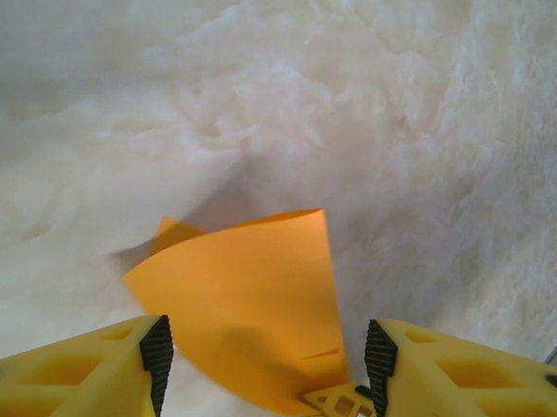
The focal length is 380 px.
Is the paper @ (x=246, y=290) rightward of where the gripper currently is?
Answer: No.
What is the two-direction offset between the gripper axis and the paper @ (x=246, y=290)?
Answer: 1.1 cm left; 5.0 cm down.
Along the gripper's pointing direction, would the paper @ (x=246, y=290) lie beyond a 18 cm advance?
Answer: No.
